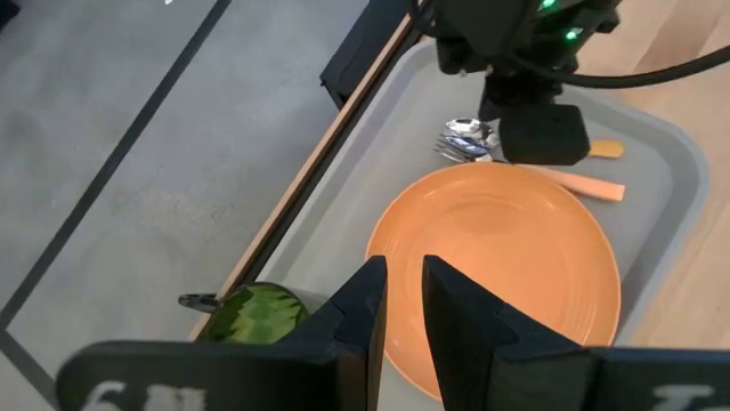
Which is farther away in this picture, the spot at (45, 178) or the spot at (516, 300)?
the spot at (45, 178)
Which is farther away in this picture, the spot at (53, 86) or the spot at (212, 186)?
the spot at (53, 86)
is the spot at (112, 217) closer than 10 feet to the camera
Answer yes or no.
yes
What depth would a depth sensor at the camera report for the spot at (269, 58)?
5.1 feet
If I'm looking through this camera, how far away is the spot at (38, 290)?
4.9 feet
